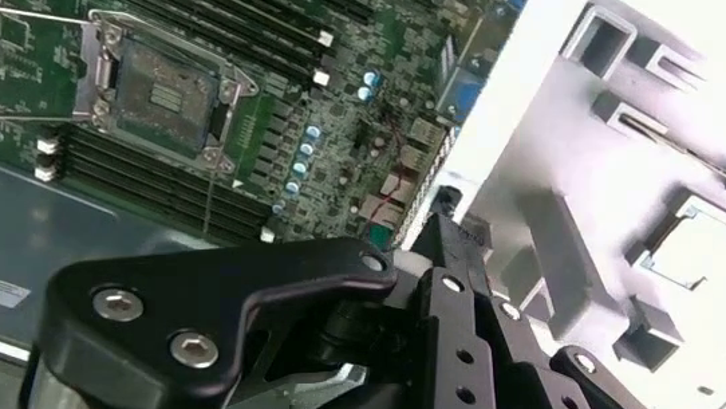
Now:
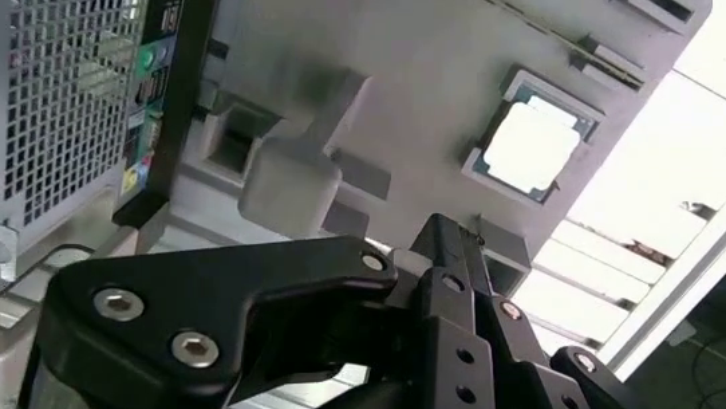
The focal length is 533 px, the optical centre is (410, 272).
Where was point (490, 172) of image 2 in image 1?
[654, 268]
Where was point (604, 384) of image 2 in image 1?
on the gripper
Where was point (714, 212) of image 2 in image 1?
out of view
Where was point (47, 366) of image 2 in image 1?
on the gripper
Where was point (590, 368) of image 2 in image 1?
on the gripper
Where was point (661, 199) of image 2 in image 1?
out of view
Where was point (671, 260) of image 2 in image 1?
out of view
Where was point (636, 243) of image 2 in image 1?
out of view
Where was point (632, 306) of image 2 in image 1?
out of view
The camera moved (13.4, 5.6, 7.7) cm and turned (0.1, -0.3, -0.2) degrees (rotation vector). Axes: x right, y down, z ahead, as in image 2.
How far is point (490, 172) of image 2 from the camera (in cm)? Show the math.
Match in image 1: (654, 268)
Lens distortion: small
With the camera's turn undone = (654, 268) rotated by (-0.1, 0.3, 0.2) degrees = (657, 270)
Disparity in x = 657 − 490 = 167 px
Pixels from centre = 657 − 410 = 247 px
Depth = (focal length × move right − pixels from centre × move ahead) ÷ disparity = (533 × 13.4 − 247 × 7.7) ÷ 167 = (7142.2 − 1901.9) ÷ 167 = 5240.3 ÷ 167 = 31.4 cm
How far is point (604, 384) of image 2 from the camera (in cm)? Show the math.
Match in image 1: it moves with the camera, so can't triangulate
Depth by eye ≈ 11.4 cm
